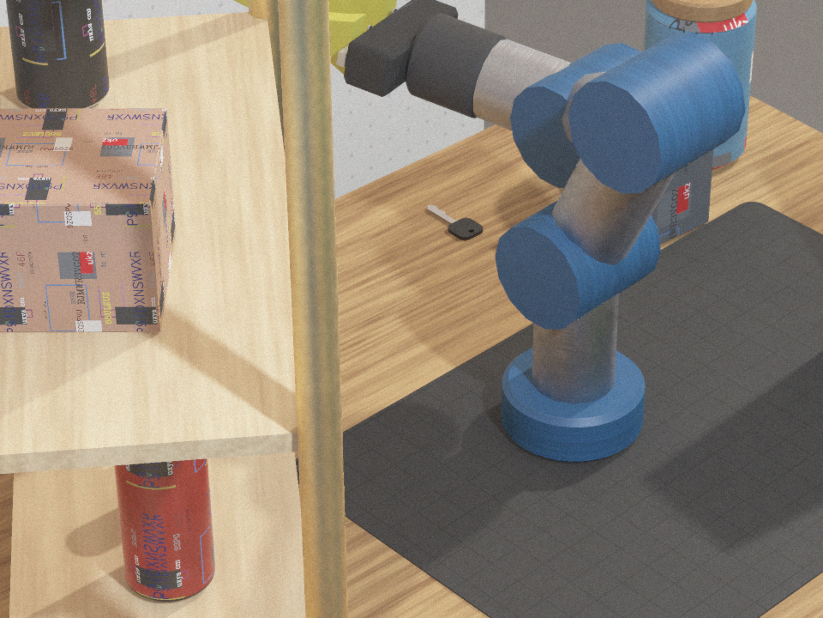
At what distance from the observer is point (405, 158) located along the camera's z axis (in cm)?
222.5

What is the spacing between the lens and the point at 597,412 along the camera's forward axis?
1.584 m

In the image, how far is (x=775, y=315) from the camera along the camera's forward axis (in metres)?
1.727

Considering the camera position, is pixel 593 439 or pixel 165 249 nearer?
pixel 165 249

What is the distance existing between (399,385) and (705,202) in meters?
0.286

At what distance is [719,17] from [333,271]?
72.7 centimetres

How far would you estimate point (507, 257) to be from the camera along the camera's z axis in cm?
154.8

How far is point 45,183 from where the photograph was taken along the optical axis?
1244 mm

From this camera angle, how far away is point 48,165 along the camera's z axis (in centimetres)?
125.8

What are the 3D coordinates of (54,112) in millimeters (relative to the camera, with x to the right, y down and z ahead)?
(-182, -100, 1299)

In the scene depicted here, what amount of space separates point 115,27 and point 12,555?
0.321 m

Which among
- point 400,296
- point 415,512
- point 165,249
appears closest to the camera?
point 165,249

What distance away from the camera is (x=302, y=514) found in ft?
4.037

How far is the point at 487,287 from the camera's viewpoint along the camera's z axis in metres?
1.759

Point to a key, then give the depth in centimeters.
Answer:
(459, 226), 181.6 centimeters

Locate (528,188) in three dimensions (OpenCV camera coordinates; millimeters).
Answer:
(86, -88, 1862)

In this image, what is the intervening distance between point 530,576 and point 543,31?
2.443 m

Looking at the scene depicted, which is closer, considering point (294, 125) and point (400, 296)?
point (294, 125)
